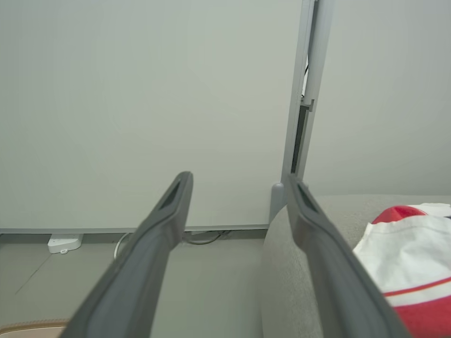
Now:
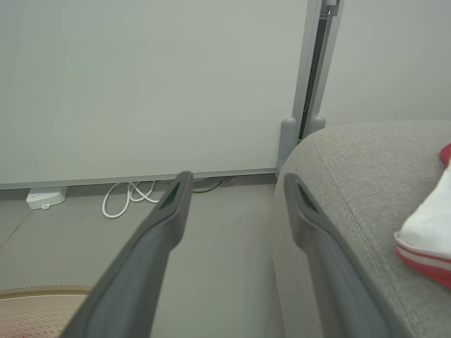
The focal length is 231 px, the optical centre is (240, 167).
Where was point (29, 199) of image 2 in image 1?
[50, 244]
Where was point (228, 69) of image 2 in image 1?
[229, 147]
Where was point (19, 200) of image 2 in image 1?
[41, 244]
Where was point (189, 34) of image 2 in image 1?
[202, 122]
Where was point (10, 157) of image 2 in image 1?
[42, 207]
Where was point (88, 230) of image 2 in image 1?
[100, 275]
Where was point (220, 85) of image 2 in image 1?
[223, 158]
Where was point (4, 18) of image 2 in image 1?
[65, 105]
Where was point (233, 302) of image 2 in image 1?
out of view
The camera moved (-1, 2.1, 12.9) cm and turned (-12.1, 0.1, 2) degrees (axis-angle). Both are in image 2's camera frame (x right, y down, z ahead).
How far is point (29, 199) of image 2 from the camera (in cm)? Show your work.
Same point in image 1: (50, 244)
Lens distortion: too large to triangulate
Estimated depth ≈ 64.6 cm
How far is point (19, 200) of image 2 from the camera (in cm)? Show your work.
Same point in image 1: (41, 244)
Lens distortion: too large to triangulate
Estimated depth ≈ 68.3 cm
